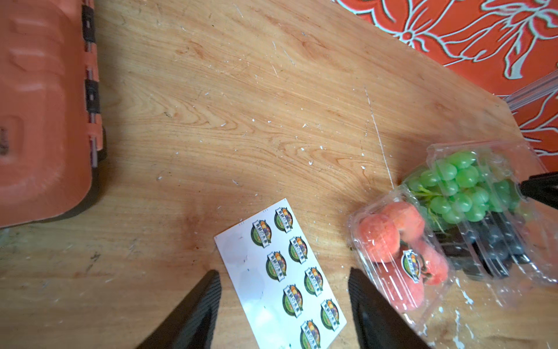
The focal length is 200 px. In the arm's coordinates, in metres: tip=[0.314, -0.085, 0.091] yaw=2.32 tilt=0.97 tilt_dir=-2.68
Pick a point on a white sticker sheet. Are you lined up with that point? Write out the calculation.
White sticker sheet: at (256, 290)
Spot straight below the gripper: (246, 274)
Gap right in the image ≈ 0.010 m
Gap up in the image ≈ -0.010 m
Image right, in the arm's axes = (cos(yaw), sin(yaw)) = (cos(2.32), sin(2.32)) = (-0.681, 0.732)
Image up, in the arm's axes = (-sin(yaw), cos(yaw)) = (-0.732, -0.681)
Move = gap right × image right + gap up × image up = 0.010 × (-0.681, 0.732) + (-0.010) × (-0.732, -0.681) = (0.001, 0.014) m
Target = tip + move = (0.314, -0.085) + (0.001, 0.014) = (0.315, -0.071) m
Distance to move = √(0.001² + 0.014²) = 0.014 m
Lined up (within 0.02 m)? 0.014 < 0.02, so yes
